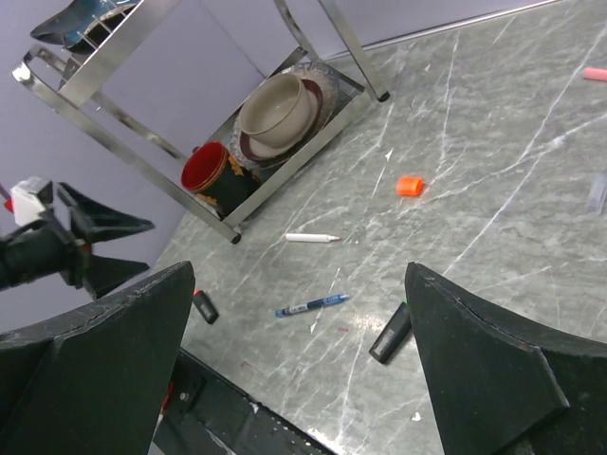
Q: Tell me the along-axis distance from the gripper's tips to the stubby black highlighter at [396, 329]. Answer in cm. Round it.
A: 10 cm ahead.
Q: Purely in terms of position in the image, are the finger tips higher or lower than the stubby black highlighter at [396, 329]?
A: In the image, the finger tips appear higher than the stubby black highlighter at [396, 329].
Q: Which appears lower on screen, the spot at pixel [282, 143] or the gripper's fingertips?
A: The gripper's fingertips are lower in the photo.
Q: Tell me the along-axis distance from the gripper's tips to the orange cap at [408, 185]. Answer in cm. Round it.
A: 30 cm ahead.
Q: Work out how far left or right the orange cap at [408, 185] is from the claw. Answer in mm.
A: Maybe 141 mm right.
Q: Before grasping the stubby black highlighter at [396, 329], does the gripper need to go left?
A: No.
